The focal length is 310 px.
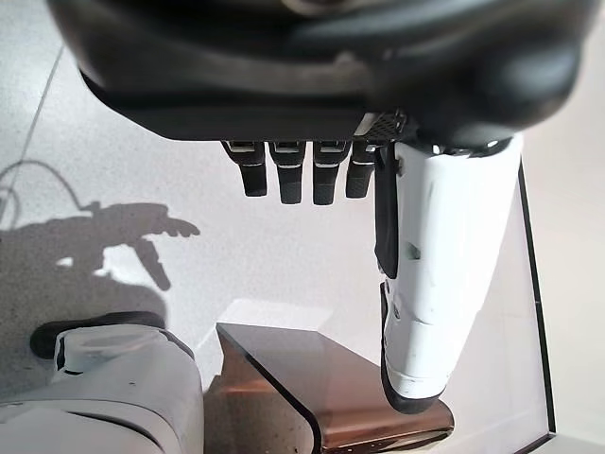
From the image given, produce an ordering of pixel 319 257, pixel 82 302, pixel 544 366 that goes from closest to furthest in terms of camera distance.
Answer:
pixel 82 302, pixel 319 257, pixel 544 366

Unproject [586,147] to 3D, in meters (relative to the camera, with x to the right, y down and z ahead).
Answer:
(1.272, -0.355, 1.439)

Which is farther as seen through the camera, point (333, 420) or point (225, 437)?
point (225, 437)

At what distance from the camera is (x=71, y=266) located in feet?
1.720

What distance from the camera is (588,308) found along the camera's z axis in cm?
135.4

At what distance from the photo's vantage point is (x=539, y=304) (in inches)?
60.81

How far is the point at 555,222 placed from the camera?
152.2 centimetres

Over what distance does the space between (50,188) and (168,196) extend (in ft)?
0.606

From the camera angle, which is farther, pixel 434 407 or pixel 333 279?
pixel 333 279

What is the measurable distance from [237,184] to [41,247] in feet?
1.210

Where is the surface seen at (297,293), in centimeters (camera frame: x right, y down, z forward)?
(-3.8, 17.7, 77.6)

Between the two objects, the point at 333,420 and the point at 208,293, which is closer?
the point at 333,420

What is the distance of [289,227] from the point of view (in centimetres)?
79.5

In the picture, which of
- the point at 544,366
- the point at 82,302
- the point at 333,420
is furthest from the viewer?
the point at 544,366

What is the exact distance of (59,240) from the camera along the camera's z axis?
52.0cm

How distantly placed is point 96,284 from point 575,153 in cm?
193.7

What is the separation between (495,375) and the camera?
4.071ft

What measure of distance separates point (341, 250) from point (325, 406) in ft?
1.810

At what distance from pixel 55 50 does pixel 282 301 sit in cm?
67.1

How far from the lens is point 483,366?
1202 mm

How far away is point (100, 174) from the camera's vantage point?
568 millimetres

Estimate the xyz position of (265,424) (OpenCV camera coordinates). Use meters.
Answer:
(-0.103, 0.437, 0.675)

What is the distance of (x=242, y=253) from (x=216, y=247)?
0.062 metres
